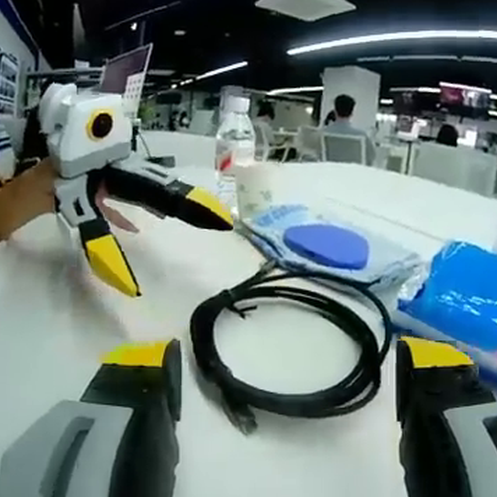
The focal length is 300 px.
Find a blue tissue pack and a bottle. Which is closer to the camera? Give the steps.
Blue tissue pack: at (480, 303), depth ≈ 16.0 cm
Bottle: at (235, 137), depth ≈ 43.1 cm
Depths: 16.0 < 43.1
Closer to the camera: blue tissue pack
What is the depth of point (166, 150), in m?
2.126
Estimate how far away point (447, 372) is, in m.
0.073
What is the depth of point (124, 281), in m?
0.164
